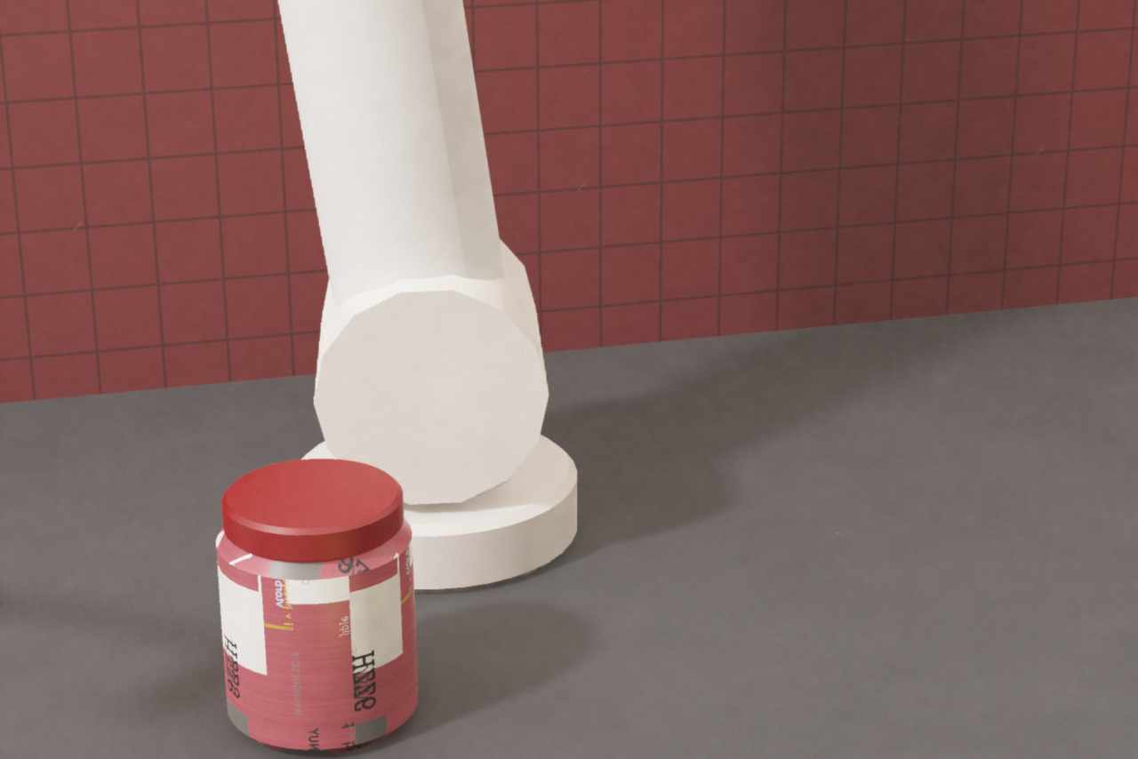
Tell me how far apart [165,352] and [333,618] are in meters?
0.44

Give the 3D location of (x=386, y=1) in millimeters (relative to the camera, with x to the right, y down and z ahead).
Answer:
(-79, -164, 1025)

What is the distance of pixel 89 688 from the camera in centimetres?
101.9

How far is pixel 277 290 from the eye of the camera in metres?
1.34

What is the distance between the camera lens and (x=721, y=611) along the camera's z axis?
1.08m

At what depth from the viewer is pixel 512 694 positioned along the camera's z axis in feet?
3.32

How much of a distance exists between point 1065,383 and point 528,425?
398mm

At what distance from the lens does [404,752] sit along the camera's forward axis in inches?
38.07

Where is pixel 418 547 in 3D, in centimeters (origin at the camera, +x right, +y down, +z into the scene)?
(-6.9, 7.7, 108.9)

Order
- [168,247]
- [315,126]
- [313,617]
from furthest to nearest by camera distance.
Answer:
[168,247]
[315,126]
[313,617]

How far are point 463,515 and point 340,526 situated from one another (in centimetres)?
17.3

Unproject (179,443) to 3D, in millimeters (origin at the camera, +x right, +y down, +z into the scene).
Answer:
(-209, 35, 1269)

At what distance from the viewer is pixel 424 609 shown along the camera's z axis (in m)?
1.09

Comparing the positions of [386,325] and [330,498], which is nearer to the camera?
[330,498]

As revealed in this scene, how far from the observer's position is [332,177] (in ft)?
3.49

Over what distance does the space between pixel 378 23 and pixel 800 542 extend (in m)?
0.33

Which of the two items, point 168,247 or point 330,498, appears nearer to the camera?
point 330,498

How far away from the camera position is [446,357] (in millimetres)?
1068

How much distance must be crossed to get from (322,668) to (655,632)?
0.596ft

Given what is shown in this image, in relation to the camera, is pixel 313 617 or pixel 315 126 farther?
pixel 315 126

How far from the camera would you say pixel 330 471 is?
38.54 inches

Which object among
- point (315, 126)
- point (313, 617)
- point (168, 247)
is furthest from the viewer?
point (168, 247)

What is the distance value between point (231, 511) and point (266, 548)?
2.4cm
